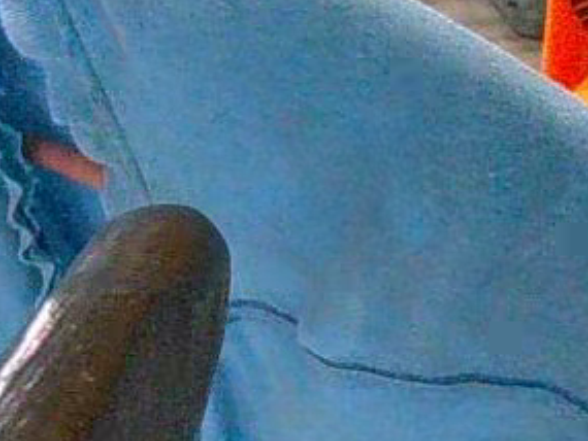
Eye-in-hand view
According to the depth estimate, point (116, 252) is 8.9 cm from the camera.
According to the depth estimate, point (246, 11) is 13.3 cm from the camera.
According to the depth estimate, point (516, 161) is 11.9 cm from the camera.
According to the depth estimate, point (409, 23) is 12.2 cm from the camera.
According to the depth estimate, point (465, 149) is 12.3 cm from the camera.
